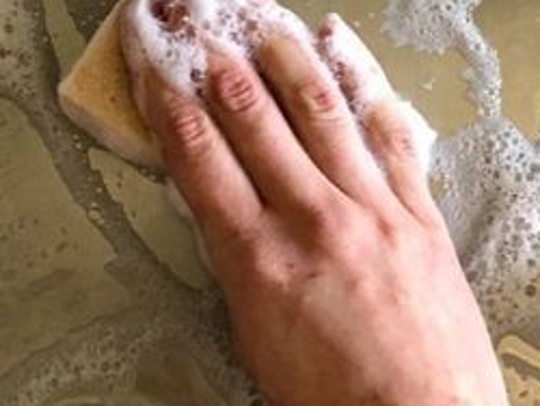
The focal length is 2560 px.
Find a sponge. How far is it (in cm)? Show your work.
Location: (109, 93)
Endpoints: (104, 18), (126, 160)
Size in pixels = √((126 − 104)² + (160 − 18)²) = 144 px
Actual size ≈ 4.3 cm
Depth = focal length × actual size / size in pixels = 2560 × 4.3 / 144 = 76.4 cm
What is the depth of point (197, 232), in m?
0.78
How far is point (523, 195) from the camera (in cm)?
79.5
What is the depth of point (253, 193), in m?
0.76
